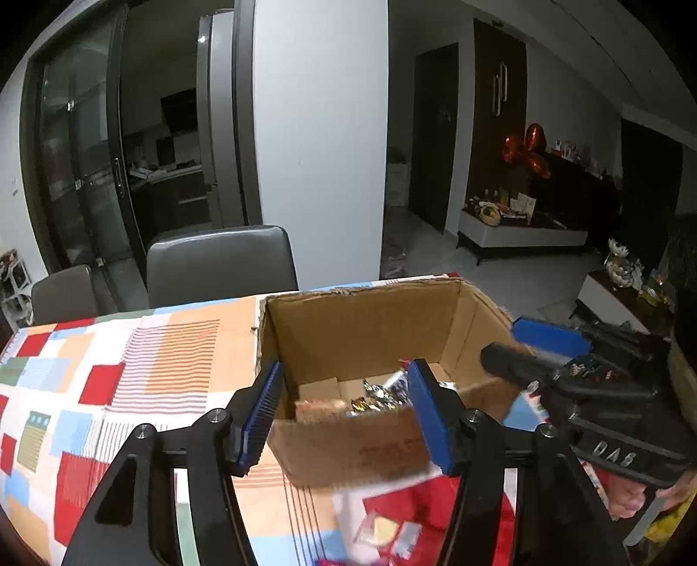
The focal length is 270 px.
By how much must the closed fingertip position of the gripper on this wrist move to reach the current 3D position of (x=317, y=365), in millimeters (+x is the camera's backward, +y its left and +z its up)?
(-190, 34, -50)

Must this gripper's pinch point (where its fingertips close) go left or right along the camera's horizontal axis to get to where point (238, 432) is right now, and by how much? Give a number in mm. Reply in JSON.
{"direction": "left", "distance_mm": 34}

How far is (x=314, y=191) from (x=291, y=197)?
109 mm

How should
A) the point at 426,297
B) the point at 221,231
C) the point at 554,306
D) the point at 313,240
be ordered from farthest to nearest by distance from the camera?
1. the point at 554,306
2. the point at 313,240
3. the point at 221,231
4. the point at 426,297

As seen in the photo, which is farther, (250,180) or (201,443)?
(250,180)

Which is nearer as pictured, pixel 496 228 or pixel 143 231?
pixel 496 228

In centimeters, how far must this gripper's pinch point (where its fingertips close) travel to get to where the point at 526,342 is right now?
12.0

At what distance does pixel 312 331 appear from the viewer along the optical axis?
0.289m

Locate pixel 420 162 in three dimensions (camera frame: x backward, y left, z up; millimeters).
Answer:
(-2797, -883, 1578)

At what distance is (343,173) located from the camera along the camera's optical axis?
3.726 ft

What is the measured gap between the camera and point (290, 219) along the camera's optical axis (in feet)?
3.974

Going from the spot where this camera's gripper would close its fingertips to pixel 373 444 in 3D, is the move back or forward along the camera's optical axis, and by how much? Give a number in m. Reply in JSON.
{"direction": "forward", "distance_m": 0.046}

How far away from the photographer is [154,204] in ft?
8.250

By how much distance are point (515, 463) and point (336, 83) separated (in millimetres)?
1265

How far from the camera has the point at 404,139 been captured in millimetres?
2922

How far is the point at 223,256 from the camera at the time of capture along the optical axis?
1.784ft

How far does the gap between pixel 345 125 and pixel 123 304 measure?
167.0cm

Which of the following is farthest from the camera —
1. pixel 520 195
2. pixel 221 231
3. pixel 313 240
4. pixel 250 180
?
pixel 520 195

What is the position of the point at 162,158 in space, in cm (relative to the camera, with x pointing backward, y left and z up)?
(-256.9, 241.0, 181.1)

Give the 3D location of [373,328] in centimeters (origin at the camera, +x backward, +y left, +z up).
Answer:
(-30.4, -3.2, -3.7)

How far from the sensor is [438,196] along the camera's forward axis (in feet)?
8.503

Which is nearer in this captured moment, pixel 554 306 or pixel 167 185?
pixel 554 306

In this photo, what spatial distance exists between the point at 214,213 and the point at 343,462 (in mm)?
1486

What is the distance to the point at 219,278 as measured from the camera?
0.547 meters

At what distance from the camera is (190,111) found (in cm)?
224.1

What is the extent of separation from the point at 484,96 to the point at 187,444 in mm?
2586

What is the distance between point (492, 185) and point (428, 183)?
835 millimetres
